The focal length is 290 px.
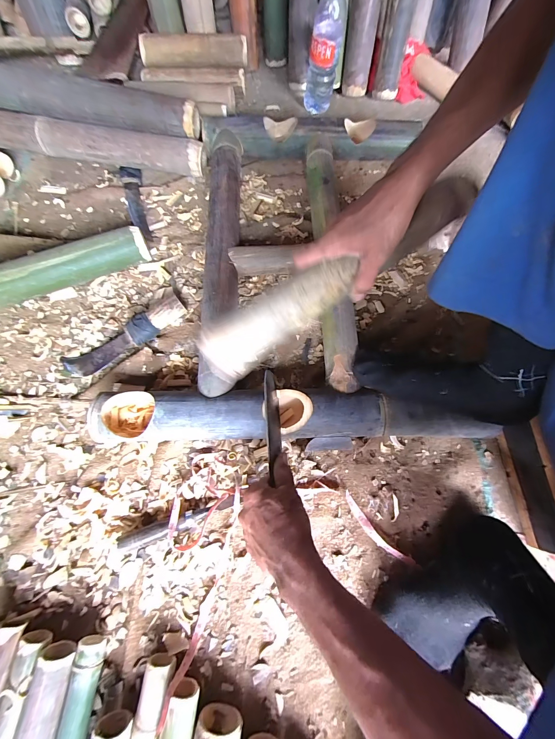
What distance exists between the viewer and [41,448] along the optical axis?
0.480 m

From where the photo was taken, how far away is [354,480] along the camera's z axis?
0.471 metres

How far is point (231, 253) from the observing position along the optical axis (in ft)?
1.770

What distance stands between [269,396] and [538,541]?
441mm

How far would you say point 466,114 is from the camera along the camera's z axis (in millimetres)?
281

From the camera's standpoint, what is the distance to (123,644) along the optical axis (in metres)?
0.394

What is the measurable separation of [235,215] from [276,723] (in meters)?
0.779

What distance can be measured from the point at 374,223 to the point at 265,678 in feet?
1.919

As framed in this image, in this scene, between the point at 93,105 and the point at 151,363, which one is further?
the point at 93,105

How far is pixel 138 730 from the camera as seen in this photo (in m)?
0.340

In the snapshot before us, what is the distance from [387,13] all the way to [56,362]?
1.065 m

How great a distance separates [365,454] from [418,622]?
217 mm

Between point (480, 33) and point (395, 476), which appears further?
point (480, 33)

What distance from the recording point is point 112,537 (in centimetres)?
43.2

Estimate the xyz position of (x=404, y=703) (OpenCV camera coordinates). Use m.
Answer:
(0.088, 0.230, 0.202)

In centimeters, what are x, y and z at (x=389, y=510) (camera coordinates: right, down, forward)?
(17.4, 21.9, 45.6)

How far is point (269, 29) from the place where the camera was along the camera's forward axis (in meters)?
0.806

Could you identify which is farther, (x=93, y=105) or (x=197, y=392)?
(x=93, y=105)

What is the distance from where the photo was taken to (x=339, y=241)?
0.349 m

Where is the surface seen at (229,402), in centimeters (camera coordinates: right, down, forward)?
(-7.1, 4.9, 43.9)

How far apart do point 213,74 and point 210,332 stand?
791 millimetres

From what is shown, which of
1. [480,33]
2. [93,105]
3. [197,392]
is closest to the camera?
[197,392]

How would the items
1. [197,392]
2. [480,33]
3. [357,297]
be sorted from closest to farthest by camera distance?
[357,297], [197,392], [480,33]
